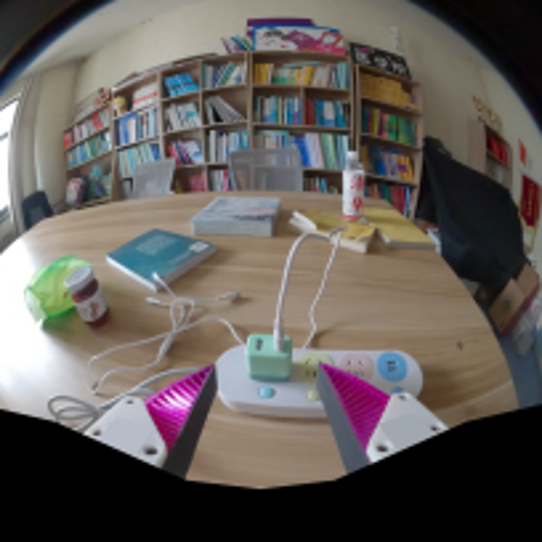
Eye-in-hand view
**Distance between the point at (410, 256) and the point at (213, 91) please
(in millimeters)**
1939 millimeters

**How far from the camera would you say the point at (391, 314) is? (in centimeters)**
33.2 centimeters

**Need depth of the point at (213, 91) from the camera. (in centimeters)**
146.2 centimeters

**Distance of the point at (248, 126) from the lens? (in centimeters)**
156.3 centimeters

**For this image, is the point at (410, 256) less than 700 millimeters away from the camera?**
yes

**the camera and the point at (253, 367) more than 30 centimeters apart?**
no

